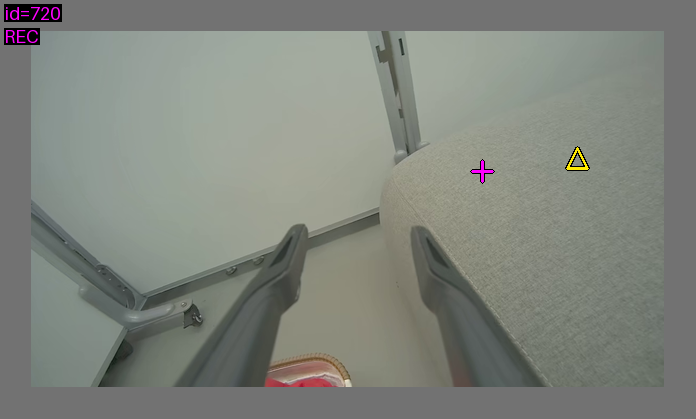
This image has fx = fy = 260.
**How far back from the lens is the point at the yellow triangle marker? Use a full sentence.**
Seen from the camera, the point at the yellow triangle marker lies at a depth of 287 millimeters.

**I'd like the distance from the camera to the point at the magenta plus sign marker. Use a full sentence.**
Measured from the camera, the point at the magenta plus sign marker is 339 millimeters away.

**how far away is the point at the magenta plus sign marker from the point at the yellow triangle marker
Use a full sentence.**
The vector from the point at the yellow triangle marker to the point at the magenta plus sign marker has a length of 100 millimeters.

